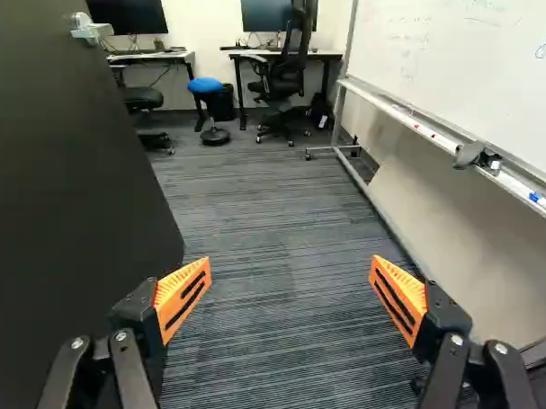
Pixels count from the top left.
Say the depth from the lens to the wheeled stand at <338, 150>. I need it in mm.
About 2023 millimetres.
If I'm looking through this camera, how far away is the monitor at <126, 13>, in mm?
About 2308 millimetres.
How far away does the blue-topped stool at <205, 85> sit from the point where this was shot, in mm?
About 2059 millimetres.
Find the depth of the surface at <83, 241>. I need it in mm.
About 501 millimetres.
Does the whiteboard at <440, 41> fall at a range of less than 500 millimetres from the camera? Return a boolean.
False
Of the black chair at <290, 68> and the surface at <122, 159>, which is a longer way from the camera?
The black chair at <290, 68>.
